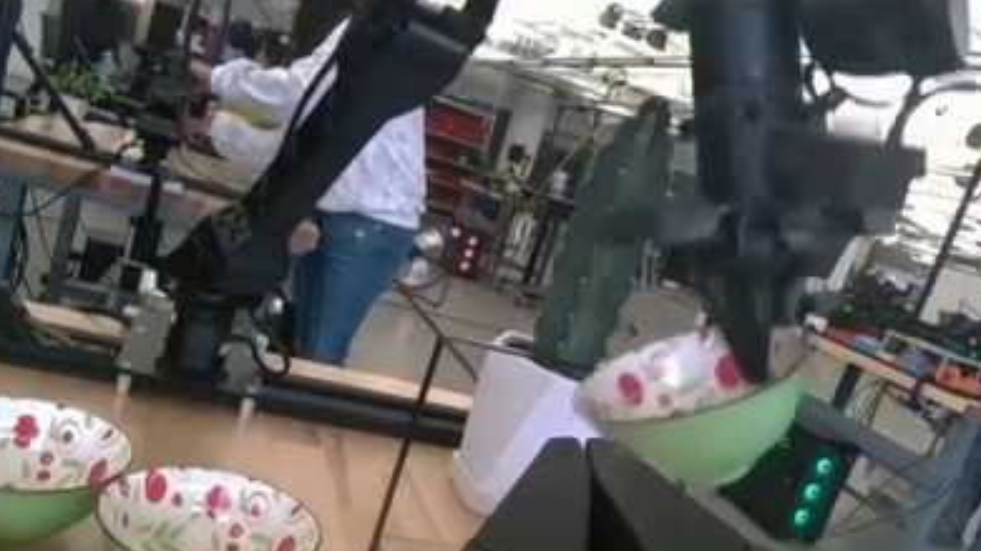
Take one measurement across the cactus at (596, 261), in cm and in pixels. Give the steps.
Actual span ≈ 22.1 cm
Edge pixels: (553, 367), (661, 102)
Apparent span = √((661 - 553)² + (367 - 102)²) = 286 px
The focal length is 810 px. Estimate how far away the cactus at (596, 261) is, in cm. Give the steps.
Depth = focal length × actual span / apparent span = 810 × 22.1 / 286 = 62.6 cm
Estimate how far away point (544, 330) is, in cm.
66.7
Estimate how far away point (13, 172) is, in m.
1.60
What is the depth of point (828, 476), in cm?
301.8
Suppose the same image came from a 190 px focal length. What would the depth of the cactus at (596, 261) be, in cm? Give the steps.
Depth = focal length × actual span / apparent span = 190 × 22.1 / 286 = 14.7 cm
